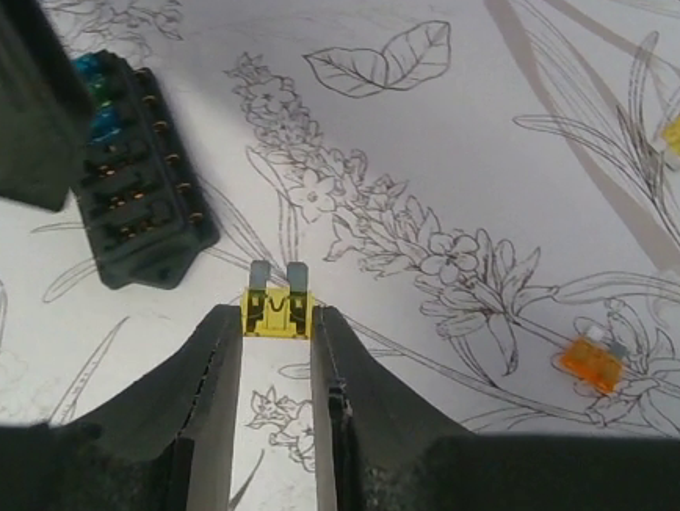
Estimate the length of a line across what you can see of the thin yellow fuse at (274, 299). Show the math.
Physical span ≈ 1.7 cm
Endpoints: (243, 298), (312, 301)
Span in pixels = √((312 − 243)² + (301 − 298)²) = 69 px
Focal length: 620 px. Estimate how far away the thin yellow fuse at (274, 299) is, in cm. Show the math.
Distance = focal length × physical span ÷ span in pixels = 620 × 1.7 ÷ 69 = 15.3 cm
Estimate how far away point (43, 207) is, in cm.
11.5
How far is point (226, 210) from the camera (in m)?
0.264
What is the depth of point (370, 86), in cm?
27.2
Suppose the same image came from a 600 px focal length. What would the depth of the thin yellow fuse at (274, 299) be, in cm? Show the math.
Distance = focal length × physical span ÷ span in pixels = 600 × 1.7 ÷ 69 = 14.8 cm
